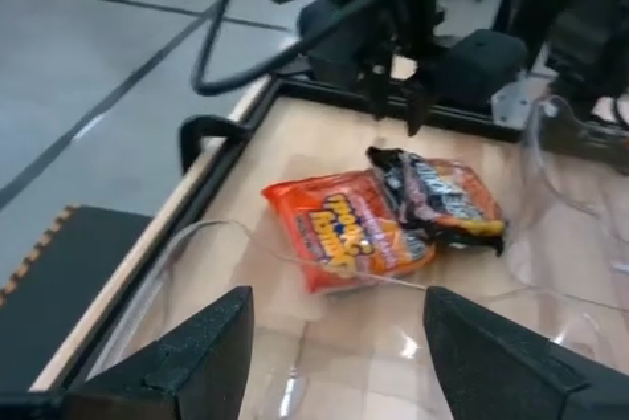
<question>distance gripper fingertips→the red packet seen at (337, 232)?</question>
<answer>26.2 cm</answer>
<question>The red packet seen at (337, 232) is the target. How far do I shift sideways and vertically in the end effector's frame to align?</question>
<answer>1.9 cm to the right / 7.4 cm down</answer>
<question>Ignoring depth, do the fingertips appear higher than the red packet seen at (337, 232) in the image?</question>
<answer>no</answer>
